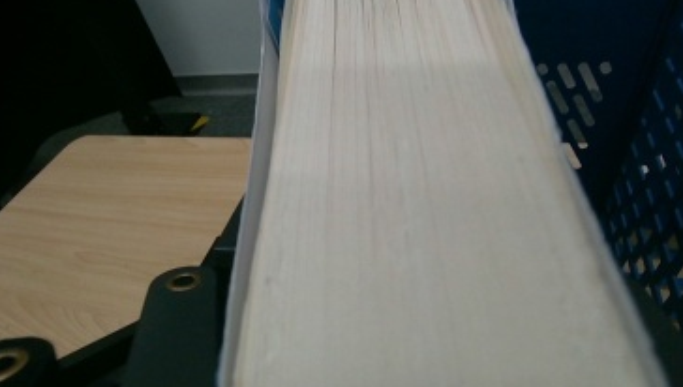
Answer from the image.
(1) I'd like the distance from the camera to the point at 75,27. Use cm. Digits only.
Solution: 128.9
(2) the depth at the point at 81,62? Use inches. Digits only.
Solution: 54.7
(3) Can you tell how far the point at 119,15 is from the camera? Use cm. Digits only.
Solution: 132.6
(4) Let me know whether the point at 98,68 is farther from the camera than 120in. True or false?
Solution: False
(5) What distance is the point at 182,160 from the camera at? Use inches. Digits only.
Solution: 18.8
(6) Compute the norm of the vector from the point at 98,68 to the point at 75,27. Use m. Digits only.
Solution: 0.148
